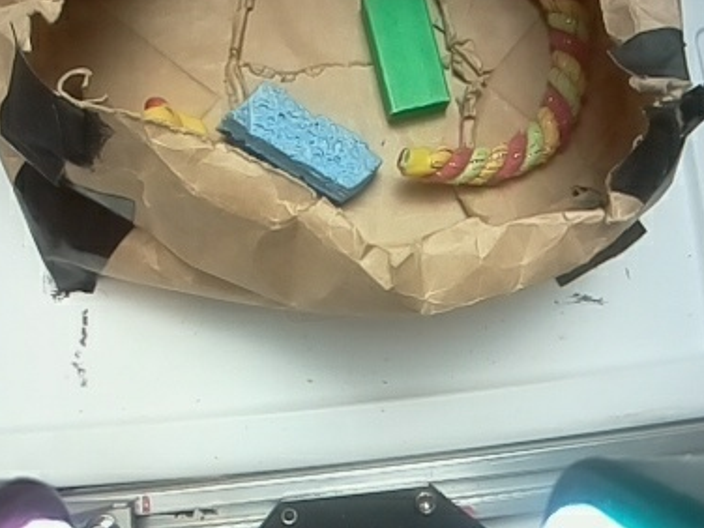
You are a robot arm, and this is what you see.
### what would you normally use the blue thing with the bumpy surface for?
it looks like a sponge, which is normally used for wiping and washing things.

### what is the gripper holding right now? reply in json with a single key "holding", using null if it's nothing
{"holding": null}

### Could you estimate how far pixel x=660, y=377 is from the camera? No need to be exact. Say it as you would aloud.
Twelve inches.

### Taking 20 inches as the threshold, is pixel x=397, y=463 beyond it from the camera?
No.

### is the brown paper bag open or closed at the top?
open

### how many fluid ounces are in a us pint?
16 fluid ounces

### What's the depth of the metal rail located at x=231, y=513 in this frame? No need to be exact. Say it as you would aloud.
Eleven inches.

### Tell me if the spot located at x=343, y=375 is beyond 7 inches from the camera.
Yes.

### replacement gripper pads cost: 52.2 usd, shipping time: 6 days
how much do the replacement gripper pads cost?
the replacement gripper pads cost 52.2 usd.

